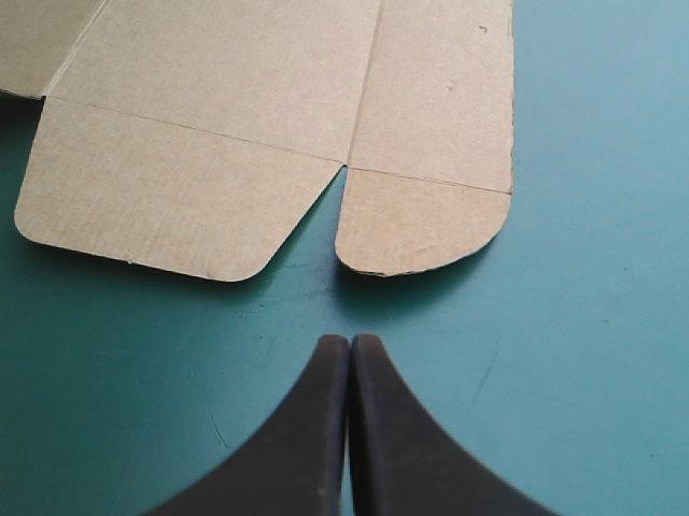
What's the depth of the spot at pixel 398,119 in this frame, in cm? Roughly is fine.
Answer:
34
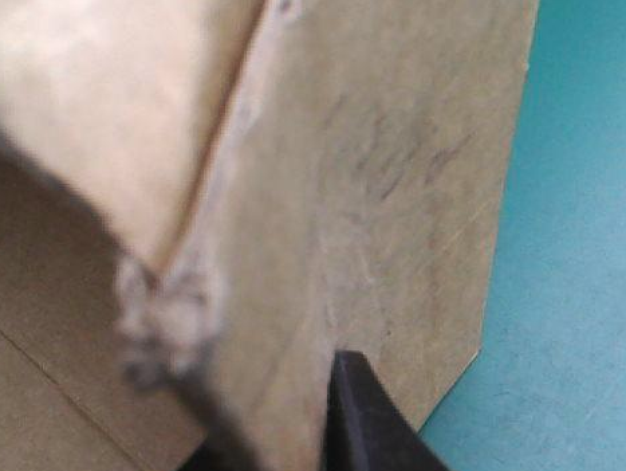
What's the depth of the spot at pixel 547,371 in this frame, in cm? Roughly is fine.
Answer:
22
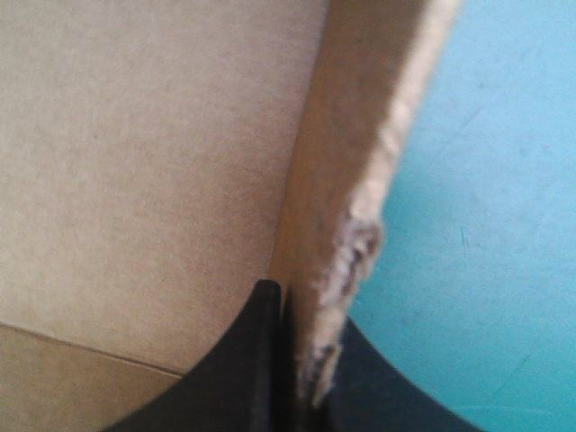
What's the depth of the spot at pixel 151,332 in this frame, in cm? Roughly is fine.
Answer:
18
